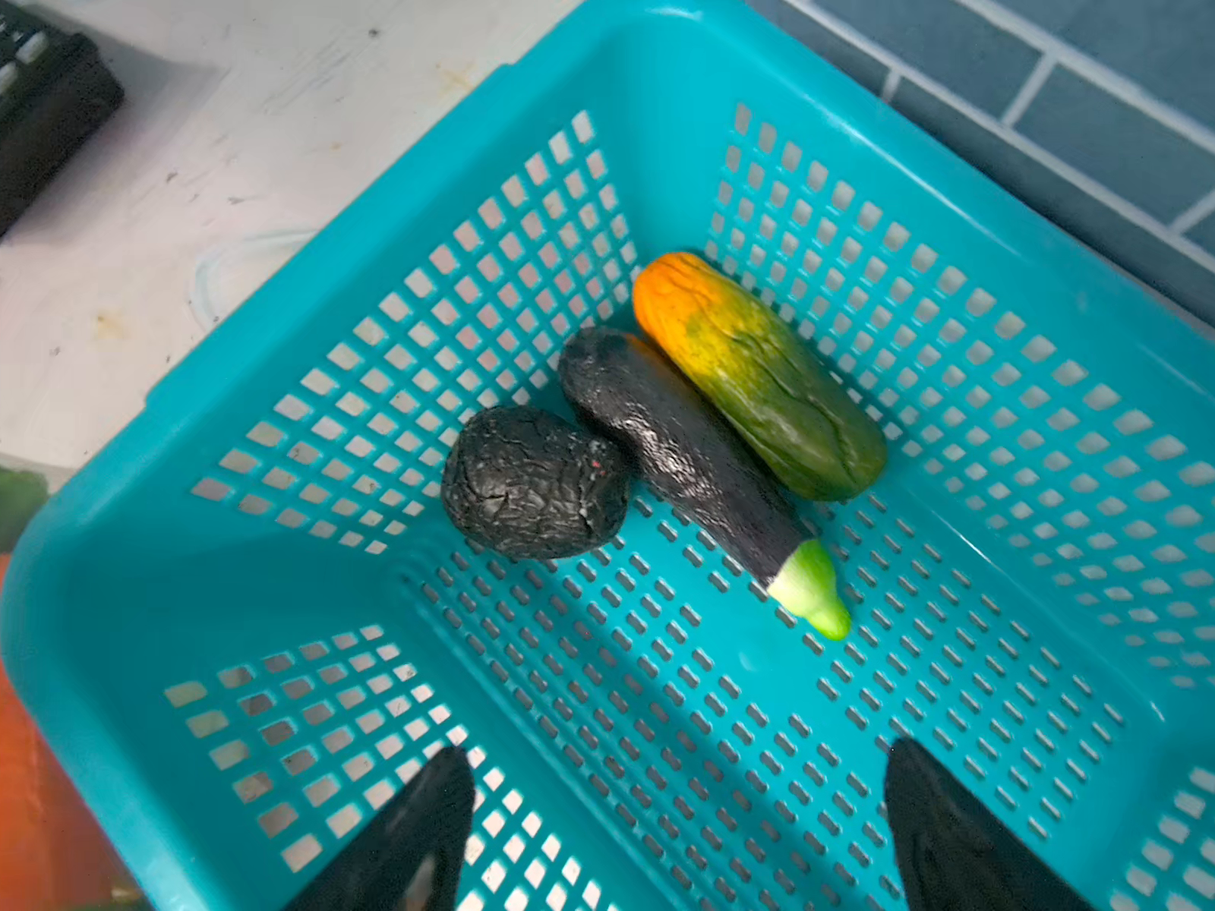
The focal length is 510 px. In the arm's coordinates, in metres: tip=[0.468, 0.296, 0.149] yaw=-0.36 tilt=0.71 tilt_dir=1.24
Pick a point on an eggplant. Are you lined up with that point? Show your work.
Eggplant: at (685, 450)
Going straight down, the gripper lands at: (672, 682)
Offset right in the image ≈ 0.007 m
Offset up in the image ≈ 0.084 m
Image right, in the arm's axes = (cos(yaw), sin(yaw)) = (cos(-0.36), sin(-0.36)) = (0.936, -0.352)
Image up, in the arm's axes = (-sin(yaw), cos(yaw)) = (0.352, 0.936)
Move = offset right × image right + offset up × image up = 0.007 × (0.936, -0.352) + 0.084 × (0.352, 0.936) = (0.036, 0.076) m
Goal = tip + move = (0.468, 0.296) + (0.036, 0.076) = (0.504, 0.372) m
Length of the move = √(0.036² + 0.076²) = 0.084 m
Lined up (within 0.02 m)? 0.084 ≥ 0.02, so no
